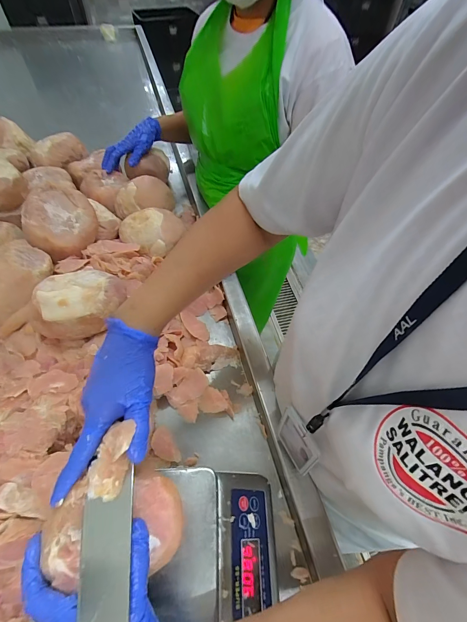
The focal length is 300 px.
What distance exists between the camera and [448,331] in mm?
176

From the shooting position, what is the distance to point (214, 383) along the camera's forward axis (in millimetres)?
548

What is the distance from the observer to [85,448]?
0.282 meters

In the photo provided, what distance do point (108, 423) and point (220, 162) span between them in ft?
2.002

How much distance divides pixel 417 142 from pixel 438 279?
9.0cm

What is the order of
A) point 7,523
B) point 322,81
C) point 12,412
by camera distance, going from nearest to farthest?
1. point 7,523
2. point 12,412
3. point 322,81

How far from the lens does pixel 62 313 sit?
1.529 ft

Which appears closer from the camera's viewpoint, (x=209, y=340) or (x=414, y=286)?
(x=414, y=286)

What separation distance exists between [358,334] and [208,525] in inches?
11.05

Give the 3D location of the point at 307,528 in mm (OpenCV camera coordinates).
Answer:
(98, 289, 399)

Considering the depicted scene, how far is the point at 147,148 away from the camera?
0.809 m

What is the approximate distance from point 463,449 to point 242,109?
65.2 centimetres

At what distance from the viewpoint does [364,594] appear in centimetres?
26.7

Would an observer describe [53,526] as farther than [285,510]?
No

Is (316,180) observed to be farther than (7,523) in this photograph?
No

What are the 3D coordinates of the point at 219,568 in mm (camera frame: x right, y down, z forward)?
(-16, 290, 338)

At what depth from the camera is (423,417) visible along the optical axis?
0.652 feet

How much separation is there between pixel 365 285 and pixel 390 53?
0.516 ft

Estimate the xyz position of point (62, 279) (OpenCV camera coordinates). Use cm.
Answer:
(-28.2, -5.2, 49.9)

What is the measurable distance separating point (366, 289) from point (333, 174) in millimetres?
116

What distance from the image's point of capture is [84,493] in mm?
272

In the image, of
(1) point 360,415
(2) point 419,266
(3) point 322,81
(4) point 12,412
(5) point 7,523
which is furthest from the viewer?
(3) point 322,81

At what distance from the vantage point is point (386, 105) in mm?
202
